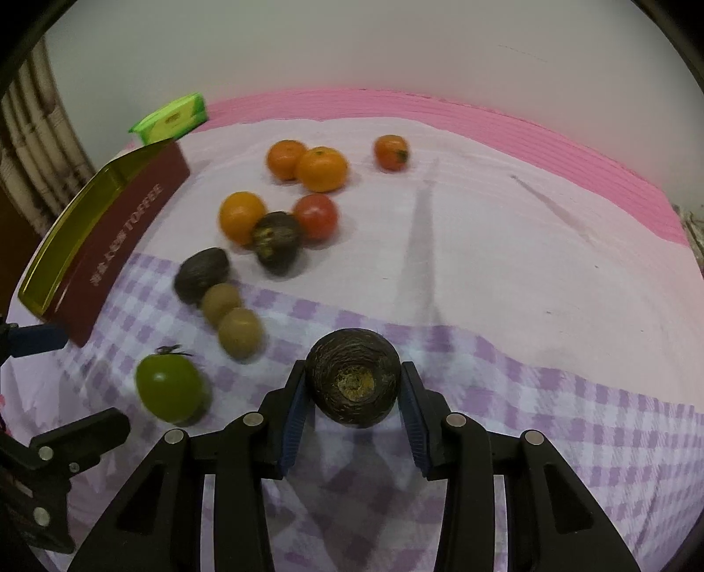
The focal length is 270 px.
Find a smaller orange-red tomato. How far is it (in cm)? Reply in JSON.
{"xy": [316, 213], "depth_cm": 15.5}
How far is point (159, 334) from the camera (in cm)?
14.3
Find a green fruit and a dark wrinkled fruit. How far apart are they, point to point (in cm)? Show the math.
Green fruit: pixel (170, 384), depth ≈ 9.8 cm
Dark wrinkled fruit: pixel (353, 368), depth ≈ 10.2 cm
Gap in the image plane ≈ 8.4 cm
Depth gap = 10.2 − 9.8 = 0.4 cm
Total distance = √(gap in the image plane² + depth gap²) = √(8.4² + 0.4²) = 8.4 cm
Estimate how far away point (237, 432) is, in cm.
6.9
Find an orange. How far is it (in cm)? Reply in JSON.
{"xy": [321, 169], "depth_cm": 18.1}
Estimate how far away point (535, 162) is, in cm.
23.2
